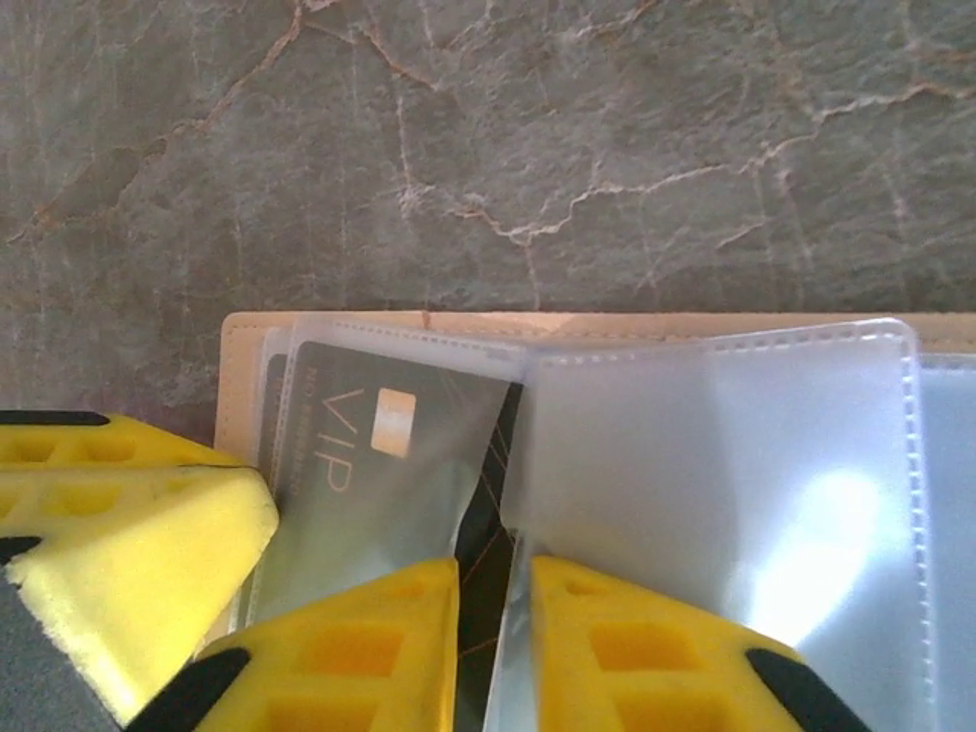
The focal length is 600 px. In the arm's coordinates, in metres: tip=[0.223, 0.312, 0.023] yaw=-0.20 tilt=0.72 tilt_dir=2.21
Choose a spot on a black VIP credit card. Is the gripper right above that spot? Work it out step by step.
Black VIP credit card: at (391, 461)
Going straight down, the gripper lands at: (496, 585)
Gap right in the picture ≈ -0.021 m
Gap up in the picture ≈ 0.018 m
Picture right, in the arm's axes = (cos(yaw), sin(yaw)) = (cos(-0.20), sin(-0.20)) = (0.980, -0.199)
Picture up, in the arm's axes = (-sin(yaw), cos(yaw)) = (0.199, 0.980)
Move = gap right * picture right + gap up * picture up = -0.021 * (0.980, -0.199) + 0.018 * (0.199, 0.980) = (-0.017, 0.022) m
Target = tip + move = (0.223, 0.312) + (-0.017, 0.022) = (0.206, 0.334) m
Length of the move = sqrt((-0.017)^2 + 0.022^2) = 0.028 m
Lined up (within 0.02 m)? 0.028 >= 0.02, so no
